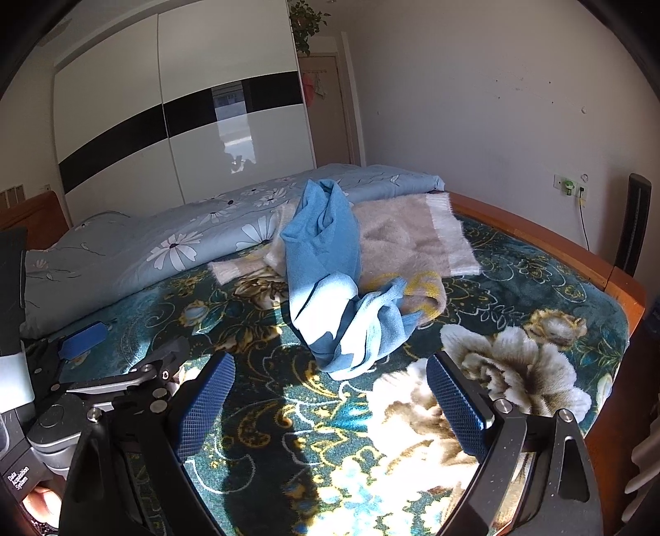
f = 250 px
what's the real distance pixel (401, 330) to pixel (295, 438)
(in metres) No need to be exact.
Approximately 0.15 m
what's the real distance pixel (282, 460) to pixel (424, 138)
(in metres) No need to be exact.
Approximately 2.52 m
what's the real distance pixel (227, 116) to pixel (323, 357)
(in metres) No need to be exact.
Approximately 1.84 m
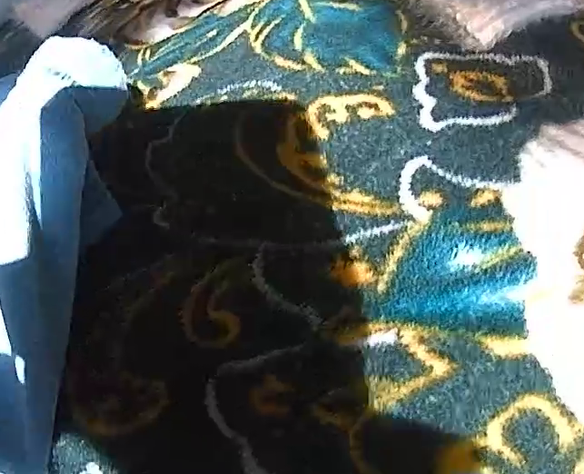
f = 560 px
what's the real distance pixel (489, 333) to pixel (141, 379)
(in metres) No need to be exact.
Approximately 0.10 m
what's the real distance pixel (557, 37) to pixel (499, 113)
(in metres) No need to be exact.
Approximately 0.05 m
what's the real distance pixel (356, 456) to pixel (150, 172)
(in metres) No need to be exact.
Approximately 0.14 m
